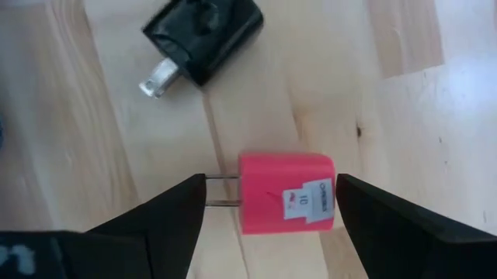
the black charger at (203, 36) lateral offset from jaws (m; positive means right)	-0.028
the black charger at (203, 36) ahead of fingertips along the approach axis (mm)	6
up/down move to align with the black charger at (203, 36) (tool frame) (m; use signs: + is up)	0.061
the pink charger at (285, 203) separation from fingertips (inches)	0.4
